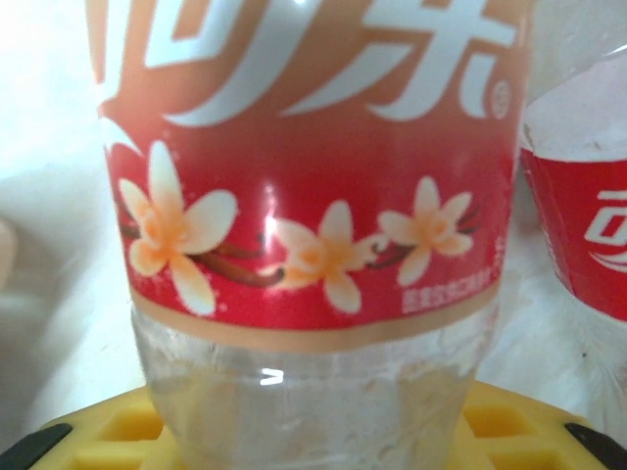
- how far away is point (82, 365) from the camera in this shot
Report lengths in centimeters. Roughly is fine. Format: JSON
- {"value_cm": 10}
- how far apart point (568, 327) and point (93, 187)
Report lengths in centimeters. Roughly is fine. Format: JSON
- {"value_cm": 17}
- Taking depth into account, what's the distance between point (122, 416) and point (568, 431) in centimeters? Roughly is fine. Format: JSON
- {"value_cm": 8}
- What distance separates point (22, 30) from point (491, 370) in centimeters? Roughly is fine. Format: JSON
- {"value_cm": 17}
- Depth of point (568, 327) from the viewer in centimeters? Roughly is fine. Format: JSON
- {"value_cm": 15}
- From where this photo was taken, how far away is point (568, 431) in centimeters? Roughly is fine. Format: JSON
- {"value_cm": 6}
- Which sits further from the lens, point (22, 30) or point (491, 370)? Format: JSON
- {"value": "point (491, 370)"}
